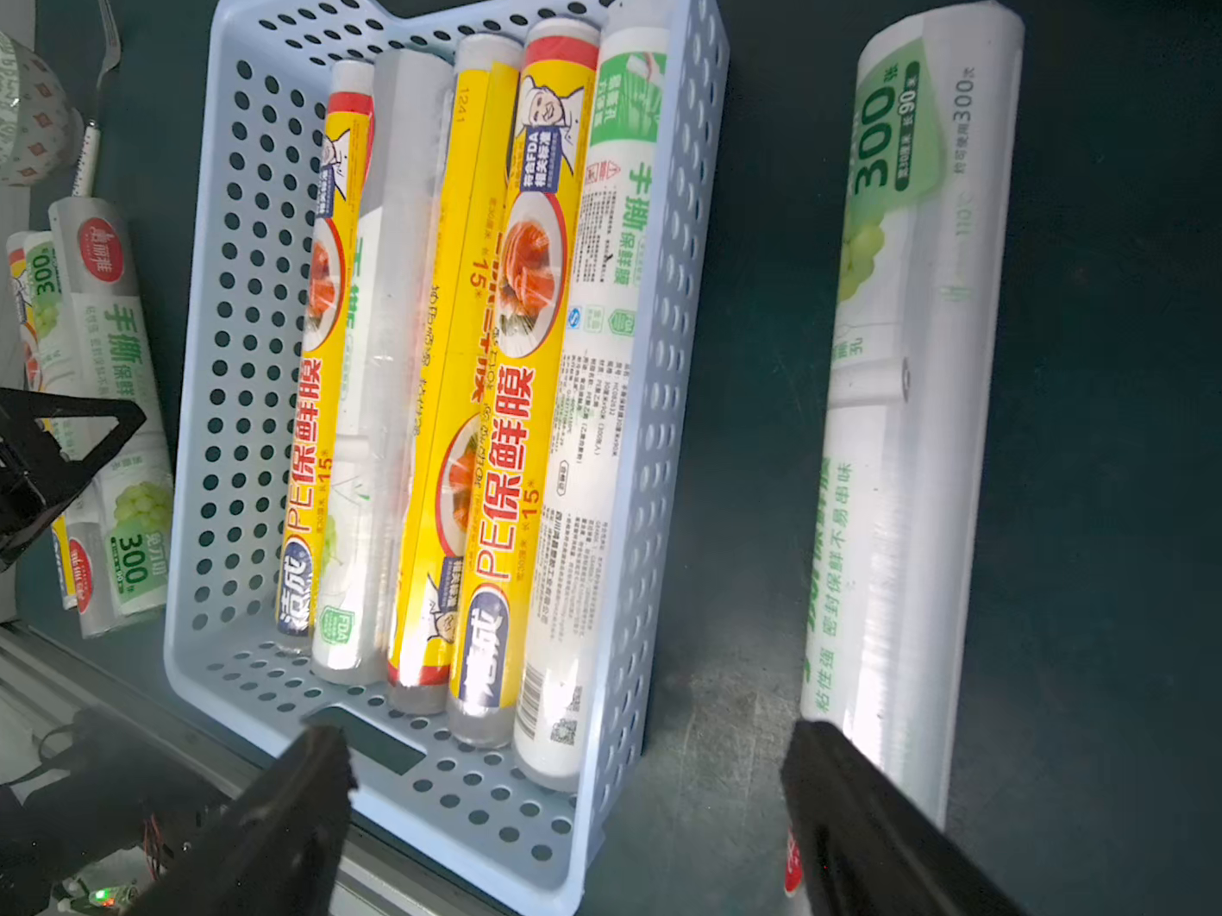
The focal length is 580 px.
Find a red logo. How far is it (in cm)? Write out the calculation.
Location: (98, 239)
Opposite edges: (94, 217), (107, 282)
Apparent size = √((107 - 94)² + (282 - 217)²) = 66 px
Real size ≈ 4.9 cm
Distance from the camera = focal length · real size / apparent size = 580 · 4.9 / 66 = 43.1 cm
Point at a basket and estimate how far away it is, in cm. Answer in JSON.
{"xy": [512, 836], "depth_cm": 22.8}
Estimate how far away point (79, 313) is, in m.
0.43
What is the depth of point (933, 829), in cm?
7.1
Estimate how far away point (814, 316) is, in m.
0.24
